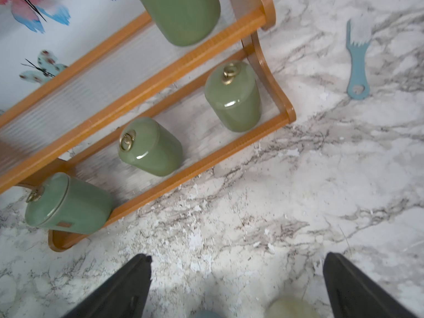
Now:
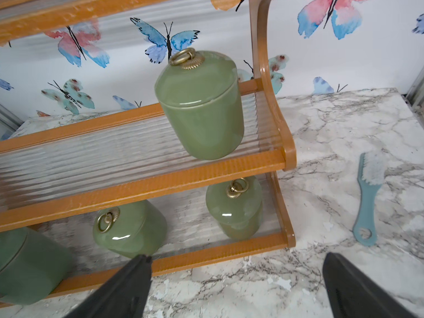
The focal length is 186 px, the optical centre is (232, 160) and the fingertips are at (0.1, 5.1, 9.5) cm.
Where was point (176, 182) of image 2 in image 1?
[172, 70]
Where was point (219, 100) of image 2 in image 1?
out of view
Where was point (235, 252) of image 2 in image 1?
[245, 141]
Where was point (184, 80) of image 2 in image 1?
out of view
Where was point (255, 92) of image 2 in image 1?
out of view
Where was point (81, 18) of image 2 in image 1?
out of view
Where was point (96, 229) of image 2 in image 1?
[120, 150]
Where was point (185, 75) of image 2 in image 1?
out of view
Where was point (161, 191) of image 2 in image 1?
[161, 83]
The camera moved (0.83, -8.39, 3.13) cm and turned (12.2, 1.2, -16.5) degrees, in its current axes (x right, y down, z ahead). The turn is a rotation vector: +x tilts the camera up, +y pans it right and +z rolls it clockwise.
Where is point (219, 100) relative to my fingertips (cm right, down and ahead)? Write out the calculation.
Match in image 1: out of view, so can't triangulate
Depth by eye ≈ 14.5 cm
Right of the camera ≈ -1.0 cm
Down from the camera ≈ -4.3 cm
From the fingertips = (right, down, depth) - fingertips = (-1.0, -4.3, 14.5) - (0.1, 5.1, 9.5) = (-1.1, -9.4, 5.0) cm
Between the fingers? no
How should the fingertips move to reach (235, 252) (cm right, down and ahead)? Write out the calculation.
Match in image 1: (245, 141)
Lens distortion: small, but non-square pixels can throw off triangulation
Depth by eye ≈ 26.8 cm
Right of the camera ≈ 0.4 cm
Down from the camera ≈ 12.5 cm
From the fingertips = (right, down, depth) - fingertips = (0.4, 12.5, 26.8) - (0.1, 5.1, 9.5) = (0.3, 7.4, 17.3) cm
Between the fingers? no
